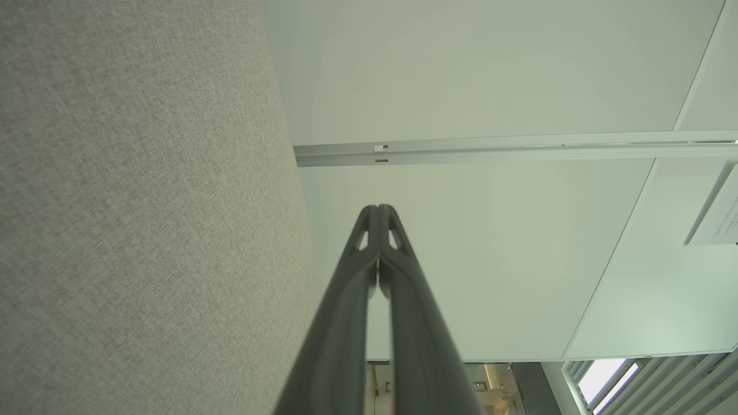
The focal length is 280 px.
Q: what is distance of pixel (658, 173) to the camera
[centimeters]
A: Roughly 71.2 cm
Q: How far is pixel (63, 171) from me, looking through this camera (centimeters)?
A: Roughly 11.8 cm
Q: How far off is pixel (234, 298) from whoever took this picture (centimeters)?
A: Roughly 24.3 cm
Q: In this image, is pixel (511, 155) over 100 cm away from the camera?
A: No
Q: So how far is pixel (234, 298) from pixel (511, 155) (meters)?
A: Roughly 0.693 m
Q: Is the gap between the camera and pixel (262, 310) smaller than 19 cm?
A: No
